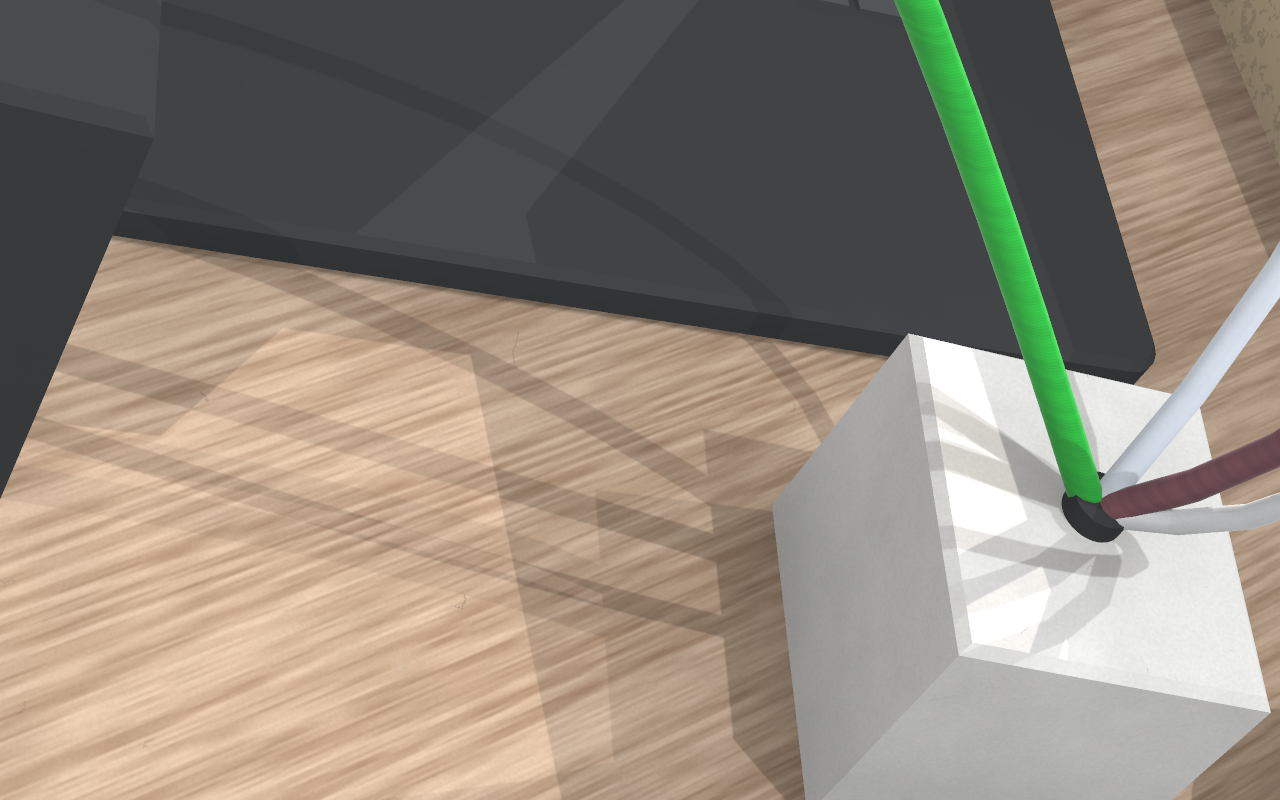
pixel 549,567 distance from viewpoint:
55.9 centimetres.
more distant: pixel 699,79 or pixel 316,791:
Pixel 699,79.
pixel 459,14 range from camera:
62.7 centimetres.
